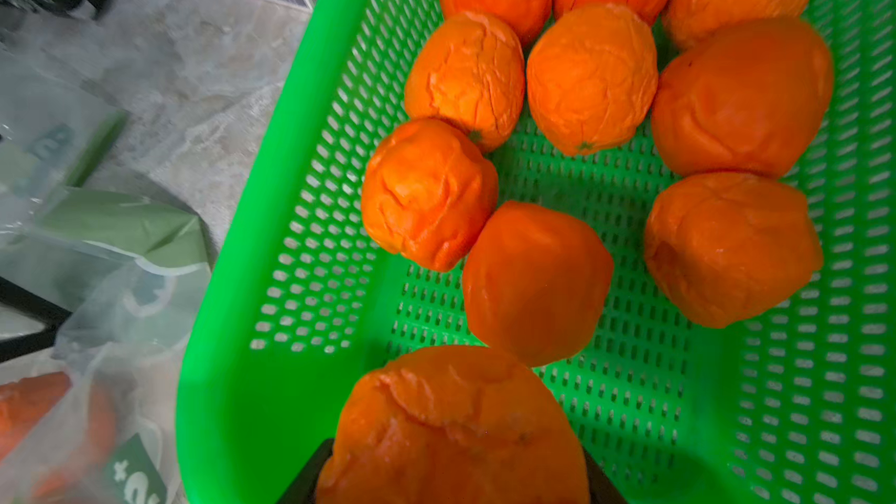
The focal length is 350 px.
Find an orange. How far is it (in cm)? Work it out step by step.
Position in the image: (452, 481)
Opposite edges: (330, 458), (584, 458)
Apparent size = 584 - 330 = 254 px
Actual size ≈ 5.2 cm
Distance = focal length · actual size / apparent size = 350 · 5.2 / 254 = 7.2 cm
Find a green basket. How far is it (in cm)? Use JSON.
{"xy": [756, 431], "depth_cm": 15.7}
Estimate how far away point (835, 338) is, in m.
0.138
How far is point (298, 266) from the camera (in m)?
0.166
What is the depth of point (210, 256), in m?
0.254
